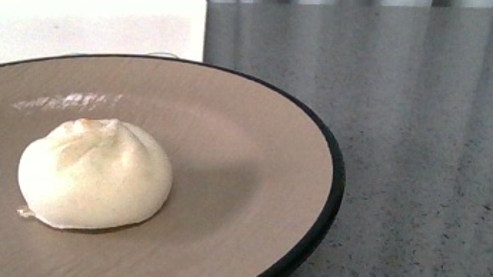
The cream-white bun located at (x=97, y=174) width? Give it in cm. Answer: 4.1 cm
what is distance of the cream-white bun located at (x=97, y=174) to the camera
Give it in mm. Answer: 207 mm
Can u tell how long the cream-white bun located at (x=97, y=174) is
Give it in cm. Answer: 5.9 cm
